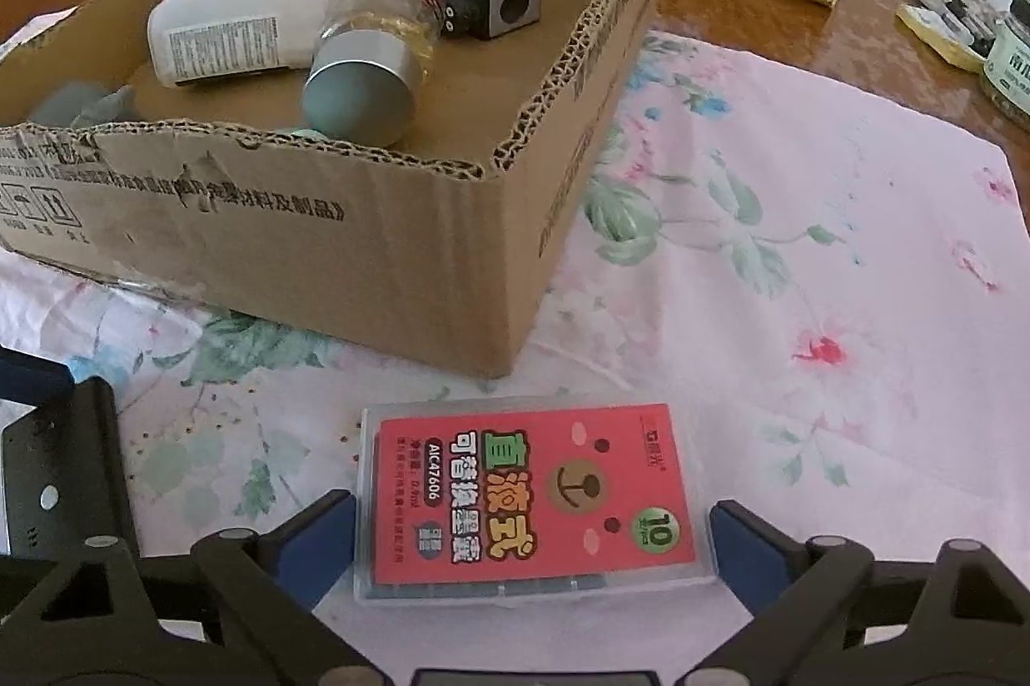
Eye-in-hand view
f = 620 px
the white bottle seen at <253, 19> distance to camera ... 21 cm.
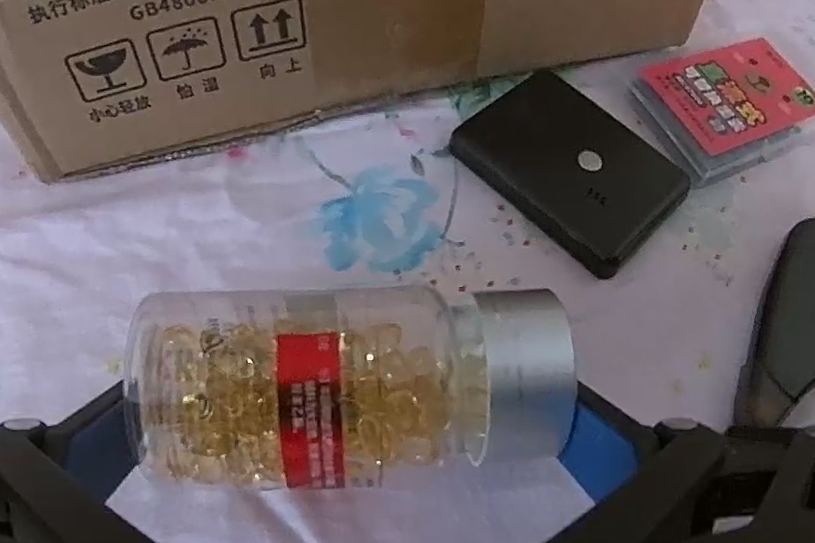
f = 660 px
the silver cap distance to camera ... 12 cm.
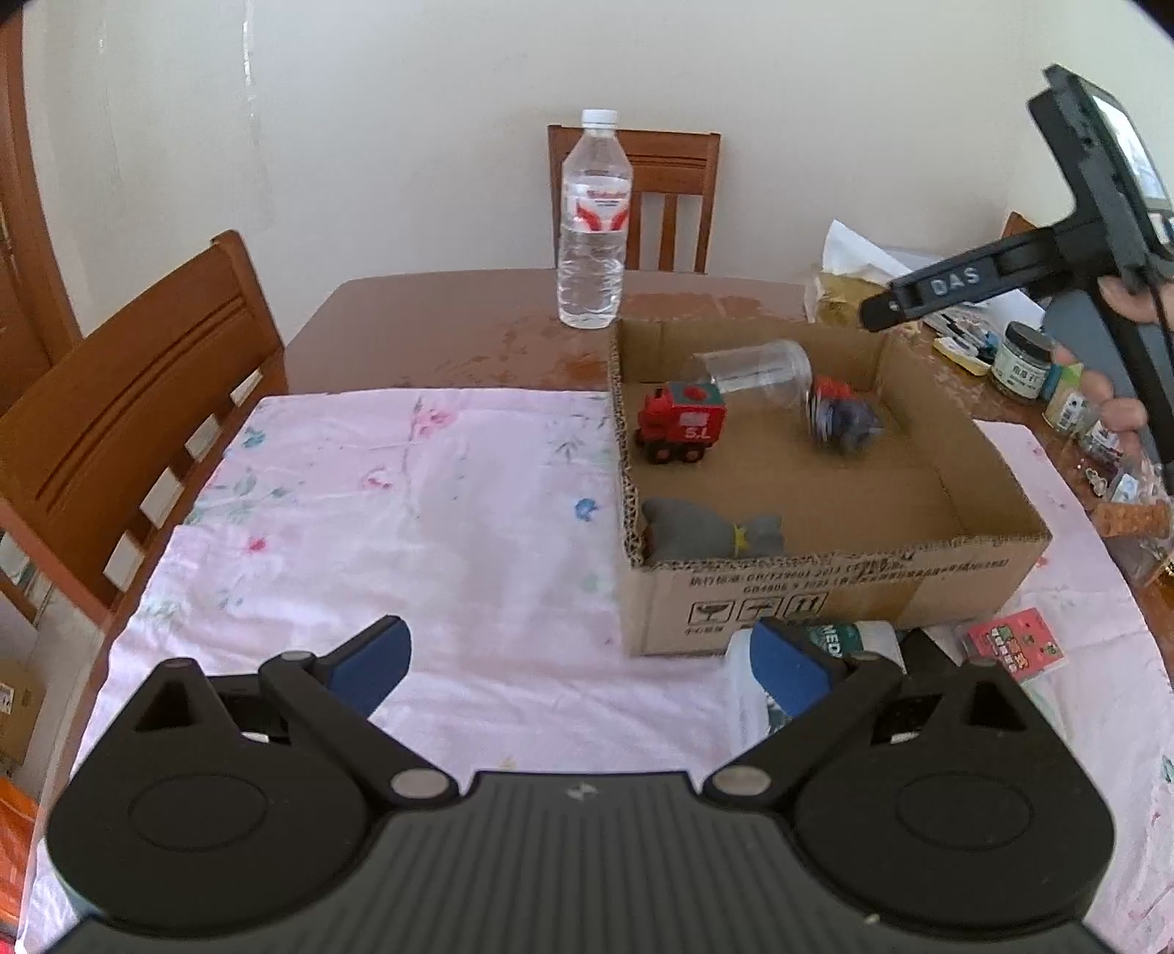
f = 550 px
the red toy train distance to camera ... 33 cm.
